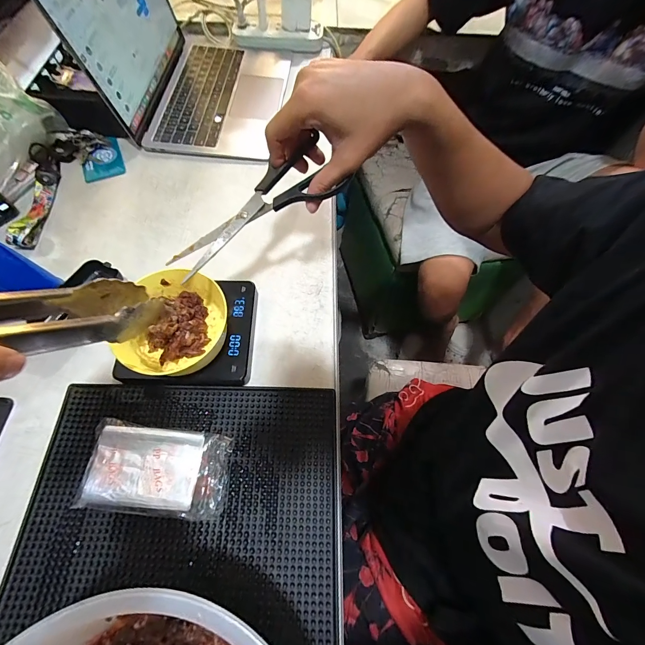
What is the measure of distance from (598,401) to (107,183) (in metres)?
0.638

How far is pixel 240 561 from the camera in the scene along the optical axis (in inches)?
11.20

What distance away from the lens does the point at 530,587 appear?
225mm

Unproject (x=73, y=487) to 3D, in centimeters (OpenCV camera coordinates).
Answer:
(-24.7, 16.4, 30.1)

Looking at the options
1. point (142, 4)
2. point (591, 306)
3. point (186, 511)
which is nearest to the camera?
point (591, 306)

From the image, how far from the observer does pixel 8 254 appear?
330 mm

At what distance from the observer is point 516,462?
0.275 m

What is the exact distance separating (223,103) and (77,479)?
59.6cm

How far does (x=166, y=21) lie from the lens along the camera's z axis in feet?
1.840

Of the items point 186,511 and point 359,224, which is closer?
point 186,511

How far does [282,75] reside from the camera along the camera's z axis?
59.1 cm

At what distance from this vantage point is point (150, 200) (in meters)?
0.468

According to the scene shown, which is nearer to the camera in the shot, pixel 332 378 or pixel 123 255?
pixel 332 378

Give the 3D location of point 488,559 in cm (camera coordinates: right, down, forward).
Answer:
(13.2, 19.0, 25.9)

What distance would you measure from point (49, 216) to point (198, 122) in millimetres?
274

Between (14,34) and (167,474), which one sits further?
(14,34)

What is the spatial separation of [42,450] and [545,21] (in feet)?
2.985

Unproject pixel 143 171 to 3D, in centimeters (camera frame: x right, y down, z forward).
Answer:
(-28.6, -24.0, 48.9)

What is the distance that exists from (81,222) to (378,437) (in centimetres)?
54.3

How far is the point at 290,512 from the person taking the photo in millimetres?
303

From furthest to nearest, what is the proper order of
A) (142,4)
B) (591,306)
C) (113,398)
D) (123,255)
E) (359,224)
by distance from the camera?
(359,224) > (142,4) > (123,255) > (113,398) > (591,306)

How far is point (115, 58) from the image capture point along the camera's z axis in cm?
45.4

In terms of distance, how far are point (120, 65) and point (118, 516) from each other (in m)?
0.606
